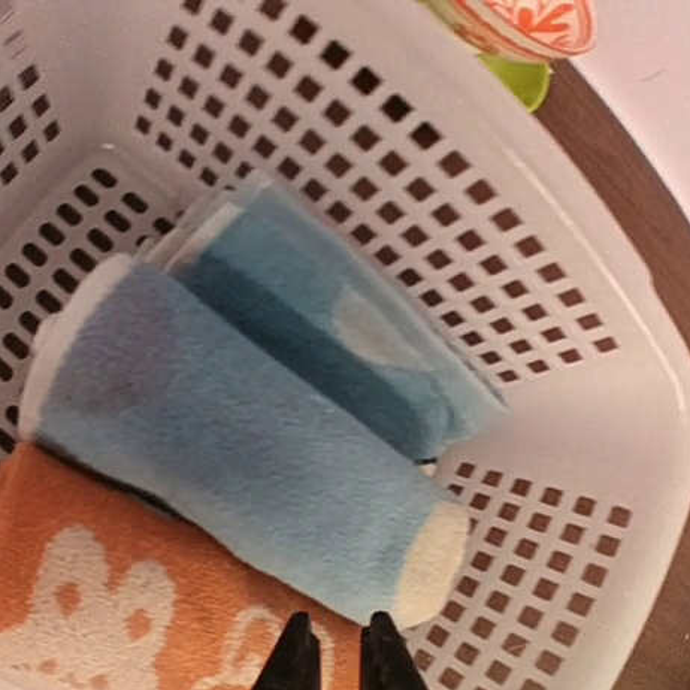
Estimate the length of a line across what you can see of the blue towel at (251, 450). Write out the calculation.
Physical span ~ 4.7 cm
Opposite edges: (206, 531), (293, 375)
Span in pixels = sqrt((293 - 206)**2 + (531 - 375)**2) = 179 px
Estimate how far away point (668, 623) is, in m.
0.303
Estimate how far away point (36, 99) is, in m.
0.122
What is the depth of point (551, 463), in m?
0.170
